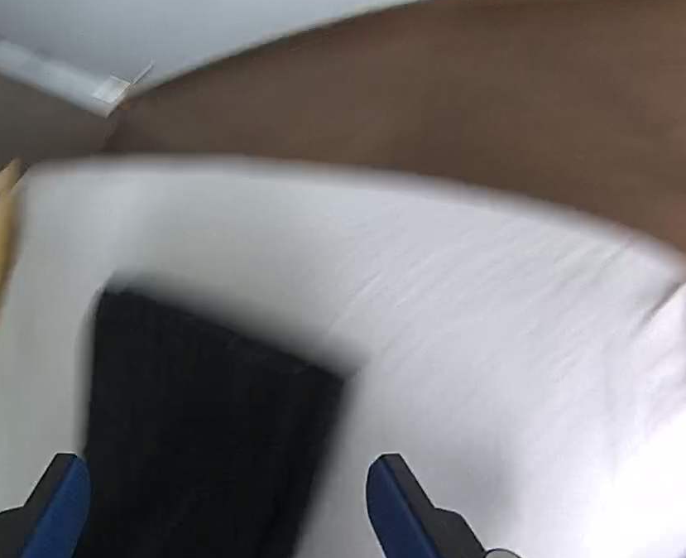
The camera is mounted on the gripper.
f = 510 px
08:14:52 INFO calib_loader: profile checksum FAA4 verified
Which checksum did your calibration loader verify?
The verified profile checksum was FAA4.

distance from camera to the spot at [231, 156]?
1718 mm

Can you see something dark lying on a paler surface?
Yes, I can.

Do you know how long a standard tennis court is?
A standard tennis court is about 23.8 metres (78 feet) long.

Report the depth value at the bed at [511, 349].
191 mm

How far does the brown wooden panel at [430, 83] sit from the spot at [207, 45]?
1100 mm

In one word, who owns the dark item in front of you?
Unknown

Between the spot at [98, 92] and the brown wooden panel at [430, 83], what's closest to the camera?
the brown wooden panel at [430, 83]

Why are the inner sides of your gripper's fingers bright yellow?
They're blue, not yellow.

